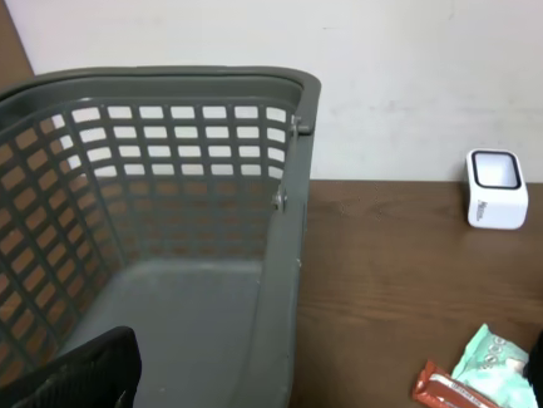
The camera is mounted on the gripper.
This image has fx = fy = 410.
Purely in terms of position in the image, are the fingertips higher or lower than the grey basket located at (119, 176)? lower
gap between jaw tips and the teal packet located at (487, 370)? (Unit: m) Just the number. 0.380
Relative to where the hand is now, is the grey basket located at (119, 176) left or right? left
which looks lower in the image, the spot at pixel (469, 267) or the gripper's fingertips the gripper's fingertips
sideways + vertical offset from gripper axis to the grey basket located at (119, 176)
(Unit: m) 0.234 to the left / 0.096 down
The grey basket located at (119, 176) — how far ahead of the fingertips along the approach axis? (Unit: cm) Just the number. 34.7
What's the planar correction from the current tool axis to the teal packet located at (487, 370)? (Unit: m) 0.160 to the right / 0.260 down
